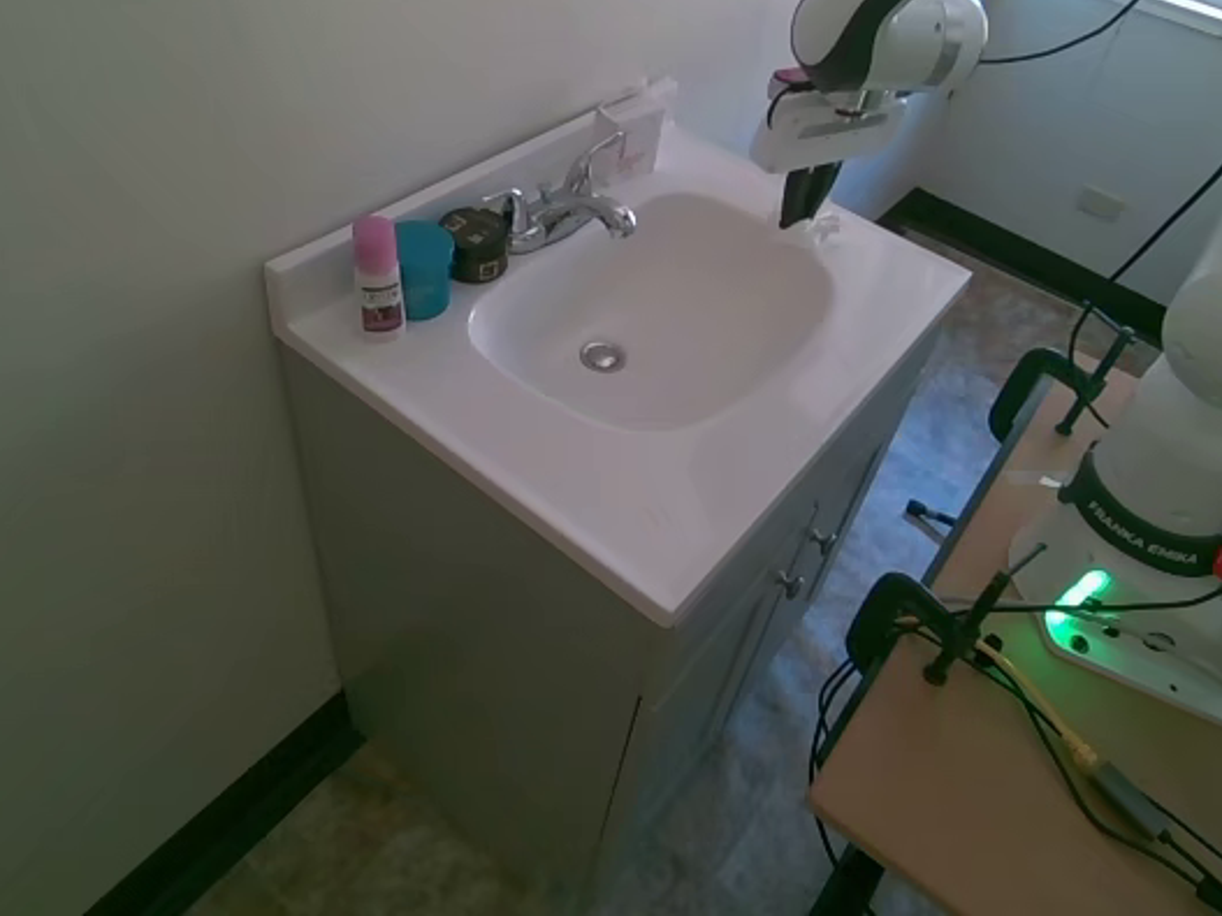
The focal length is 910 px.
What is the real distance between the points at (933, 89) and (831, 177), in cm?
20.4
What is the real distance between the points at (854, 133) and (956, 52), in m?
0.20
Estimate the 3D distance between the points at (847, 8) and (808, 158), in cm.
23.0
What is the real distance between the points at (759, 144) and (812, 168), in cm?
8.8
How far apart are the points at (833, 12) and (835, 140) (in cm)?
22.7
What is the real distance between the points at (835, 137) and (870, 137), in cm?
6.1
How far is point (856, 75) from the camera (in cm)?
79.4
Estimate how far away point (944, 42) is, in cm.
80.2
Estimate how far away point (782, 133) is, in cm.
92.7
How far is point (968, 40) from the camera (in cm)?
81.0
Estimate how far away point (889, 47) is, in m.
0.78
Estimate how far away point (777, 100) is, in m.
0.91
